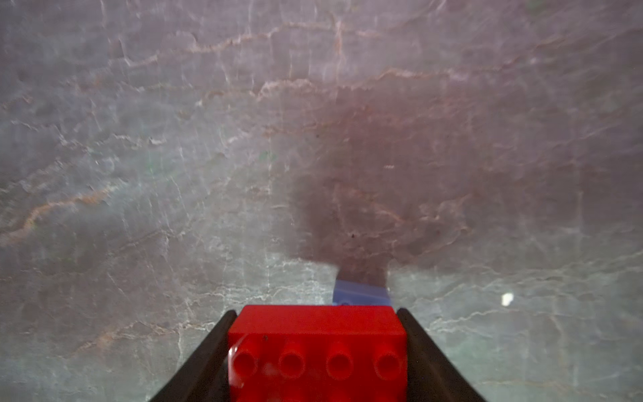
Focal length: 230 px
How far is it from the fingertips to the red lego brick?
Approximately 2.5 cm.

